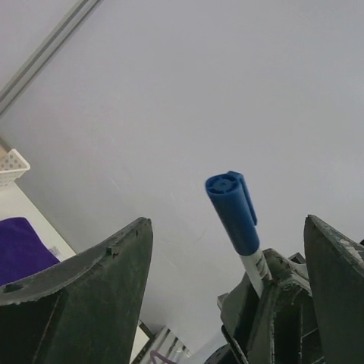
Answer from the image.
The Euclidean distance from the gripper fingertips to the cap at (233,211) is 1.5in.
